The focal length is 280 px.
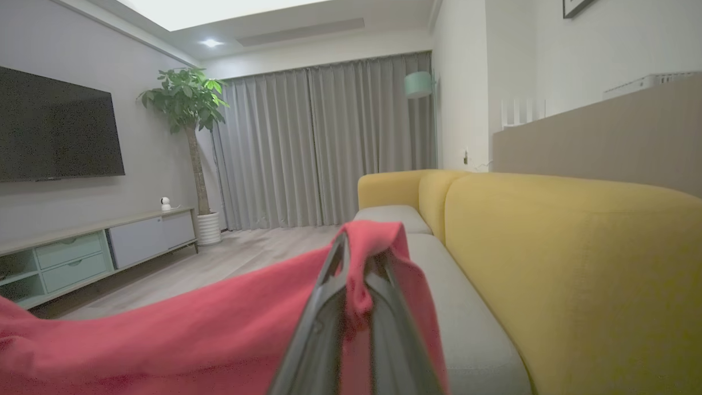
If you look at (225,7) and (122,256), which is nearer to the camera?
(122,256)

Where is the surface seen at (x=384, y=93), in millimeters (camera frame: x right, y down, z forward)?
(418, -1277, 3581)

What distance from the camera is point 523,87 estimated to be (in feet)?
5.293

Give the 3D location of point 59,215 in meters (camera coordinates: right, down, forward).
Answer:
(-2.138, 0.128, 1.996)

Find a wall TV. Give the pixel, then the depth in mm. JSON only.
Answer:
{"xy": [50, 127], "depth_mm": 1950}

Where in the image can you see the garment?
(187, 339)

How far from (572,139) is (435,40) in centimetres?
275.4

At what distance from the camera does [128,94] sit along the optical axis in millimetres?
2708

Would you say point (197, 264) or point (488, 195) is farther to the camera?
point (197, 264)

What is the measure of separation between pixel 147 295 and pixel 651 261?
250.5cm

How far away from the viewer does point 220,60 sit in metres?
3.839

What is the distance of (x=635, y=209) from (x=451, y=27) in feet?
8.088

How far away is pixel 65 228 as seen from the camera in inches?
79.65

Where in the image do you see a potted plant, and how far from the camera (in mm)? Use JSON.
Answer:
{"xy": [187, 103], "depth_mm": 3065}

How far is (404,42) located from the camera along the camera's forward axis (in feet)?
11.325

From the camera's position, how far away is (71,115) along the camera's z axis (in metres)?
2.114

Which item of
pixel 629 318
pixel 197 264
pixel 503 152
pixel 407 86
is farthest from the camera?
pixel 407 86

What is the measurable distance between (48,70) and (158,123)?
1.017 meters

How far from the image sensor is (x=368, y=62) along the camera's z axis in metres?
3.581

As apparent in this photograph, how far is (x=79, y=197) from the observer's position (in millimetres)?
2151

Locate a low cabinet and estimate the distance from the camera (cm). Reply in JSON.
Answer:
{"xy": [89, 247], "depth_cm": 188.4}
